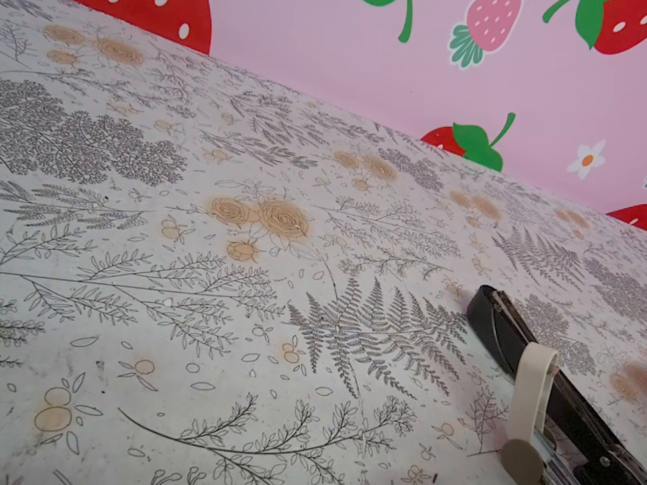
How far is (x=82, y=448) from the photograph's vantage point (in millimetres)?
187

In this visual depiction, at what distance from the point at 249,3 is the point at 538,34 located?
0.357 meters

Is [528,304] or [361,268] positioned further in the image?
[528,304]

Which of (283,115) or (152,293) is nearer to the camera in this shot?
(152,293)

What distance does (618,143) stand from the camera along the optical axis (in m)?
0.689

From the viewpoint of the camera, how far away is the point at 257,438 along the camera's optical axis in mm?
216

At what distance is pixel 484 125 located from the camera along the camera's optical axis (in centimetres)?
64.3

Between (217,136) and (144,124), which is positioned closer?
(144,124)

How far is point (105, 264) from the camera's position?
0.261 metres

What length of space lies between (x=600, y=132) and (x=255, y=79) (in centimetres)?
52.1

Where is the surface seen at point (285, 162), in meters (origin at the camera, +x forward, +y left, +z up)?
(0.418, 0.033, 0.064)

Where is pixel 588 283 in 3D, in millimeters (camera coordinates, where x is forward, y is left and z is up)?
(502, -316, -47)

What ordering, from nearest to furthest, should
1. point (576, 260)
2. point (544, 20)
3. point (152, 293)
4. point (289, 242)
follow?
point (152, 293) → point (289, 242) → point (576, 260) → point (544, 20)

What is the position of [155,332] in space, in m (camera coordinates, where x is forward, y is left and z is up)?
(0.240, 0.087, -0.046)

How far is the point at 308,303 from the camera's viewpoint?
0.298 m

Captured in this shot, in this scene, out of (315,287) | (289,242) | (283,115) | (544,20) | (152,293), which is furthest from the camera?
(544,20)

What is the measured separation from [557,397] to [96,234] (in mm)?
313

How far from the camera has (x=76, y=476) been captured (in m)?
0.178

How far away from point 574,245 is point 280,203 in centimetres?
41.4

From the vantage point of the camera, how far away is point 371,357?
283mm

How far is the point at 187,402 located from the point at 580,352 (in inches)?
13.75

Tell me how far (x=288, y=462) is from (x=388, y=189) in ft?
0.995

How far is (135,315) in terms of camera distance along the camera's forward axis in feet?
0.797
